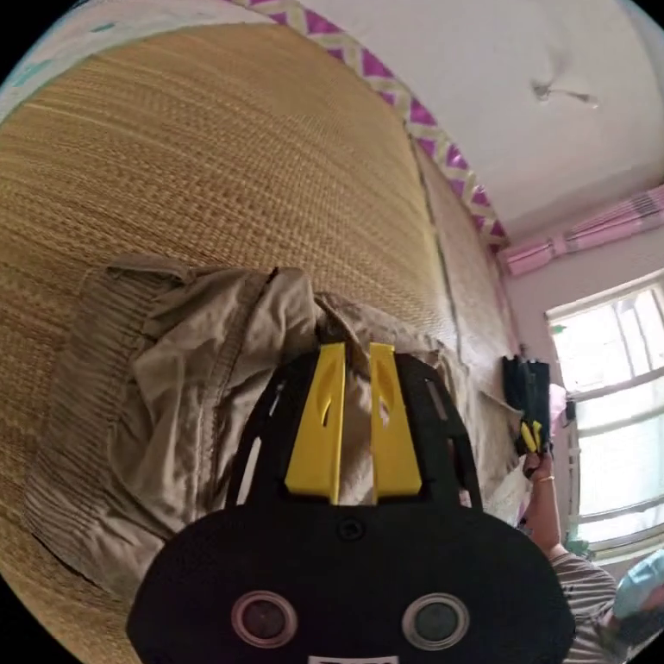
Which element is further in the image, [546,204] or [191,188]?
[546,204]

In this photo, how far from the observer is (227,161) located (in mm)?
345

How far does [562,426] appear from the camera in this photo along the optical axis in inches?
68.31

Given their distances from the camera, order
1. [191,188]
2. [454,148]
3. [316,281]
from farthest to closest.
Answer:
[454,148]
[316,281]
[191,188]

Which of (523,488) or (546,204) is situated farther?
(546,204)

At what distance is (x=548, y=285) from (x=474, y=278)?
6.590ft

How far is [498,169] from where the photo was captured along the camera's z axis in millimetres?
1865

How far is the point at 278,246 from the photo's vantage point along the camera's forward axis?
0.37 metres

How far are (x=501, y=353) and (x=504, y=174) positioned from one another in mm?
2094

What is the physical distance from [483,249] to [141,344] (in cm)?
273.7

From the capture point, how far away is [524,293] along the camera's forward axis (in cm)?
248.7

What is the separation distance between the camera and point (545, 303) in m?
2.24

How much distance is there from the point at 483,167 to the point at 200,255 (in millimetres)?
2900

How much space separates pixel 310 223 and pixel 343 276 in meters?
0.12

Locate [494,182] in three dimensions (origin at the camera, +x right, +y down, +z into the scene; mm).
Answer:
(1755, -1711, 2024)

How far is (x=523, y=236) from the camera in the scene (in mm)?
2567

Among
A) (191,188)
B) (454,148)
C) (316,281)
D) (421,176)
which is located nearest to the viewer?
(191,188)

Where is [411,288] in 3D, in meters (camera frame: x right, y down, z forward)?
(0.220, -0.124, 0.647)

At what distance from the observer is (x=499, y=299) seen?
195.8 centimetres

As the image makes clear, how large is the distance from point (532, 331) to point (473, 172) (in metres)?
1.98

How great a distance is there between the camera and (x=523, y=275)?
2.54 metres

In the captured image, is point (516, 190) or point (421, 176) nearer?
point (421, 176)

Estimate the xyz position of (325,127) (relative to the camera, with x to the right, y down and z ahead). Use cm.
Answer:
(-3.8, -64.3, 61.1)
